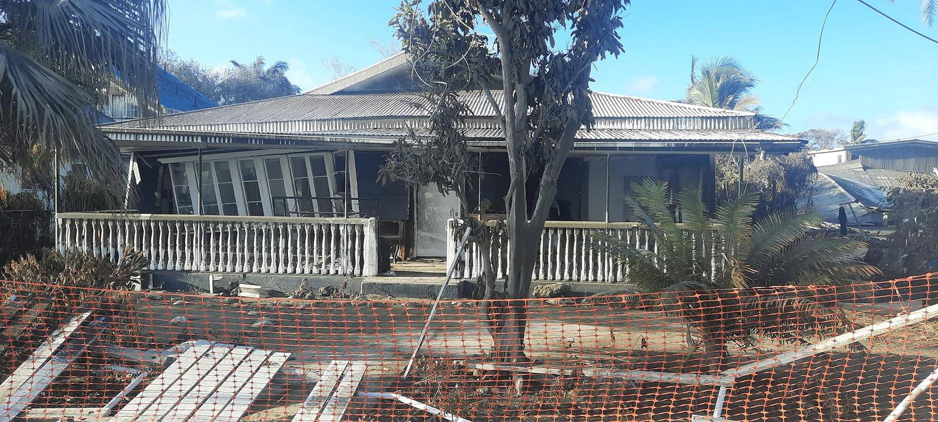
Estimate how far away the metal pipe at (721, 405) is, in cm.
459.2
